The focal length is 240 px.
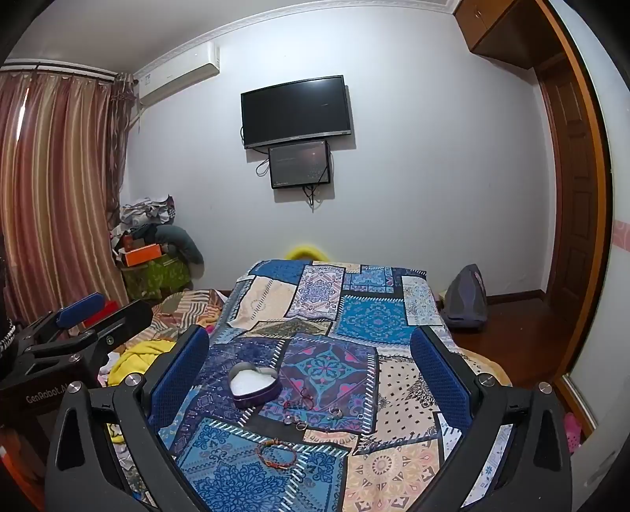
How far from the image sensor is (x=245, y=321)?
739mm

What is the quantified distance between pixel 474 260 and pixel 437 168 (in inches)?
27.98

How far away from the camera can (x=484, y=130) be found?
118.5 centimetres

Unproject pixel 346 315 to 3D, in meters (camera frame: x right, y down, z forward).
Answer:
(0.126, 0.176, 0.767)

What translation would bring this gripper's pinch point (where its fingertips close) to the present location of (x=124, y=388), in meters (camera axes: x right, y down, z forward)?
(-0.067, 0.009, -0.070)

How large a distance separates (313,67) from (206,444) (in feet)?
6.337

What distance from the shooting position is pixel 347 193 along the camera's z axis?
153.2cm

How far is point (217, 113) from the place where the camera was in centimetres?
151.6

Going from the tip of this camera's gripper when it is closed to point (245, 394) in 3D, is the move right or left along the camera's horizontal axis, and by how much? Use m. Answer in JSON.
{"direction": "left", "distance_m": 0.106}

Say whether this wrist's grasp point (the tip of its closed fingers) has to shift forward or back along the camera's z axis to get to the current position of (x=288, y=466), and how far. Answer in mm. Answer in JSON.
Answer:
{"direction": "forward", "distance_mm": 112}

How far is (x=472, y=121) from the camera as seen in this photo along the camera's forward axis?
119.1 cm

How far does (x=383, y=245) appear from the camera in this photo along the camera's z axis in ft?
5.207

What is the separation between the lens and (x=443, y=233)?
4.830ft

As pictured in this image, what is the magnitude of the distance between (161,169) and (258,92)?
1.059 meters

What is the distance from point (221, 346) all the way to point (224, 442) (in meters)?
0.269

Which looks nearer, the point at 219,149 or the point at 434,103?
the point at 434,103

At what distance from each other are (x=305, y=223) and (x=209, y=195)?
78.2cm

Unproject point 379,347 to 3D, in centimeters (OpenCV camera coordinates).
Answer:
(17.6, 21.2, 54.8)

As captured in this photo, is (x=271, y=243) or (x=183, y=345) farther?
(x=271, y=243)

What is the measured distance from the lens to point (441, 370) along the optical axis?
83 millimetres

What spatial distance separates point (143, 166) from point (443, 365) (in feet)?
8.068

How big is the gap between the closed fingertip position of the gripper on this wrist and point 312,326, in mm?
545

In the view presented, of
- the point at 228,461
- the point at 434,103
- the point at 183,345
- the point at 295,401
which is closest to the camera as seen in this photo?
the point at 183,345

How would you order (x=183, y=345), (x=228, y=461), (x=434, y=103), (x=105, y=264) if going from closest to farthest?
(x=183, y=345), (x=228, y=461), (x=434, y=103), (x=105, y=264)

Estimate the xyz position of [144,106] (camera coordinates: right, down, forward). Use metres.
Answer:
(-1.556, -1.479, 1.581)

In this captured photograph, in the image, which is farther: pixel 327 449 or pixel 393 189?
pixel 393 189

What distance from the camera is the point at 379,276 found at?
914 millimetres
